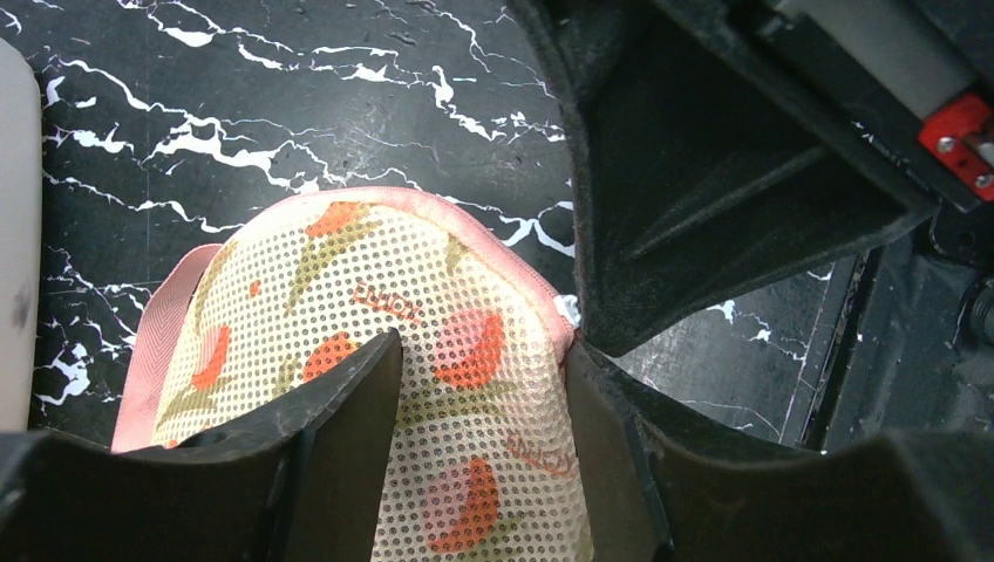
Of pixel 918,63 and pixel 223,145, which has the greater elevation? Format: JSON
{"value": "pixel 918,63"}

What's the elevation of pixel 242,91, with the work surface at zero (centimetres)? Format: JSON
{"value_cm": 0.0}

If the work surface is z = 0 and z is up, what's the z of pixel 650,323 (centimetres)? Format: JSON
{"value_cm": 10.2}

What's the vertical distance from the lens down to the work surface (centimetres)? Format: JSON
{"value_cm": 23.3}

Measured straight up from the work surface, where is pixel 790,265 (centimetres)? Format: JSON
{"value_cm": 12.9}

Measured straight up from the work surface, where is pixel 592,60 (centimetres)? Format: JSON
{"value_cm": 15.9}

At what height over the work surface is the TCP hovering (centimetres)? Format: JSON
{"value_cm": 8.3}

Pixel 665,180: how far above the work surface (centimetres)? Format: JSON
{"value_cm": 13.3}

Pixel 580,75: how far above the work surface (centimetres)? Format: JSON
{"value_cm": 15.7}

